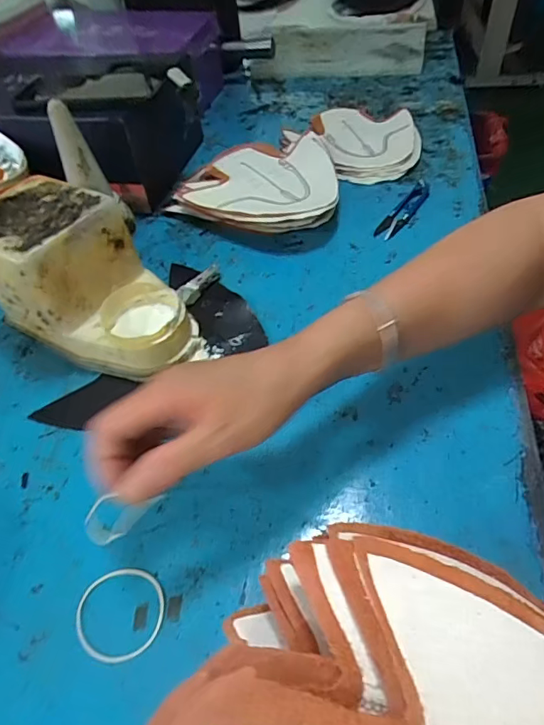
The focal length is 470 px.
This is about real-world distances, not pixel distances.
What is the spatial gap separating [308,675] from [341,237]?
435 millimetres

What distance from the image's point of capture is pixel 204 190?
0.545m

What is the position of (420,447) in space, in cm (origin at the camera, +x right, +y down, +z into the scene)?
(10.8, 6.2, 34.0)

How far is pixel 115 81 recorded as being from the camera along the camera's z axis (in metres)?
0.567

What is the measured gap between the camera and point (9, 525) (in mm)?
330

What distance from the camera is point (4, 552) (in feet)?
1.043

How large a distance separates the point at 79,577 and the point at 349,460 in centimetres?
19.5

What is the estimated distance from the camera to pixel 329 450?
34.5 centimetres

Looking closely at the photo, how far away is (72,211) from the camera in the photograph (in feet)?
1.245

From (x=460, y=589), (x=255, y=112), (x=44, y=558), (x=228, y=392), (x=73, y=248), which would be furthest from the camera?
(x=255, y=112)

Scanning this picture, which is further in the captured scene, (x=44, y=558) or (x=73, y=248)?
(x=73, y=248)

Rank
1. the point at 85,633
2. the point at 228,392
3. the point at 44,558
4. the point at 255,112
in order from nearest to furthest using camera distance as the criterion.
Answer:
the point at 228,392, the point at 85,633, the point at 44,558, the point at 255,112

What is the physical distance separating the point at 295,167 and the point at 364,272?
17.5 cm

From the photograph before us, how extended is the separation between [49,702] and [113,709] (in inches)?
1.47

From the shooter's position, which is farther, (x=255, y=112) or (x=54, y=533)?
(x=255, y=112)

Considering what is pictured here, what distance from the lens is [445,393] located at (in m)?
0.368

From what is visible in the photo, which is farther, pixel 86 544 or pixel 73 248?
pixel 73 248

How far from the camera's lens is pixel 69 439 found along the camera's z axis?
1.219 ft

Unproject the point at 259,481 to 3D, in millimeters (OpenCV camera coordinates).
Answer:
(-9, 85, 333)

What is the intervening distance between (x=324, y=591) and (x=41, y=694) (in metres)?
0.201

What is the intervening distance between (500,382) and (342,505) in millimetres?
165

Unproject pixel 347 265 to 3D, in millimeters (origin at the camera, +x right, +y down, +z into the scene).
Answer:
(78, -101, 487)

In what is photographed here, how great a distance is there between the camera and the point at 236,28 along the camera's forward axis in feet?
2.685
